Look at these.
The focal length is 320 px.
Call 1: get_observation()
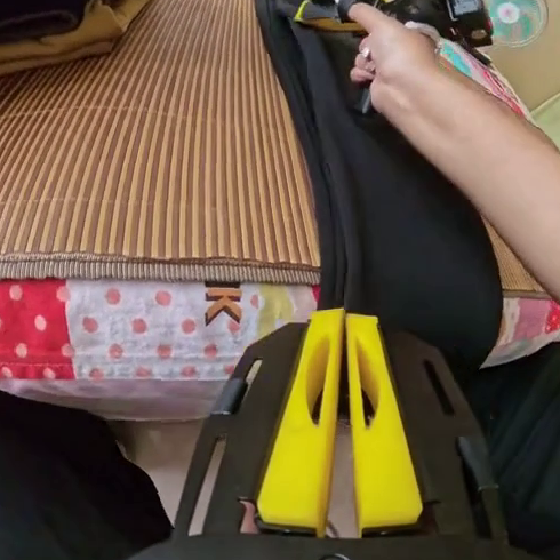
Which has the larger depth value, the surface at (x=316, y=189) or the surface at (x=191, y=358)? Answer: surface at (x=316, y=189)
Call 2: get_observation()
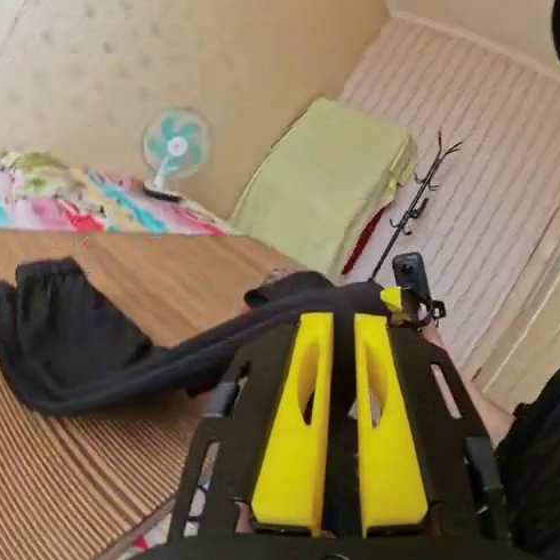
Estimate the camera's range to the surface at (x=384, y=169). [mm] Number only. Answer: 1955
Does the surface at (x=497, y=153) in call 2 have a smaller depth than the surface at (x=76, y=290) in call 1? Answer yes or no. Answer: No.
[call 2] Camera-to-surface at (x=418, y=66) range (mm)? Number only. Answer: 2072
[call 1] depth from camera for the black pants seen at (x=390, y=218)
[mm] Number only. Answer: 270
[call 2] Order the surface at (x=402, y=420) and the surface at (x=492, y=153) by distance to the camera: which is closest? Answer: surface at (x=402, y=420)
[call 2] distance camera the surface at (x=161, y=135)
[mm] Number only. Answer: 1386
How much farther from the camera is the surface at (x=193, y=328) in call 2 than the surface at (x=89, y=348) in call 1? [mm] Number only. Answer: 524
